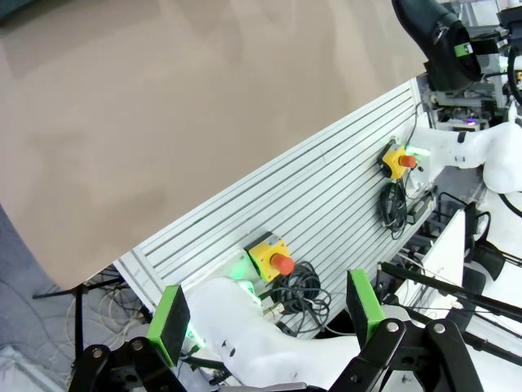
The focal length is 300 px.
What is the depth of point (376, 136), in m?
0.823
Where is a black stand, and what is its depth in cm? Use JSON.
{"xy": [78, 332], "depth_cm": 57.6}
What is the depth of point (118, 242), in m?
0.368
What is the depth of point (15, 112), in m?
0.258
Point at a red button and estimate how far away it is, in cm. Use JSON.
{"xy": [283, 263], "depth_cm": 59.2}
